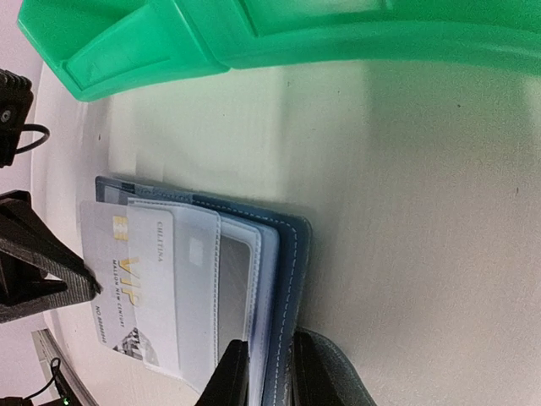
the cover at (292,254) to the point at (344,123) straight line - 0.043 metres.
measured depth of the silver-grey credit card at (106,271) - 0.134 metres.
more distant of the cover at (292,254) / the point at (448,168) - The cover at (292,254).
depth margin the point at (177,299) over the point at (344,123) - 0.035 metres.
the point at (44,299) distance from viewpoint - 0.120 metres.
the point at (341,69) observed depth - 0.081 metres.
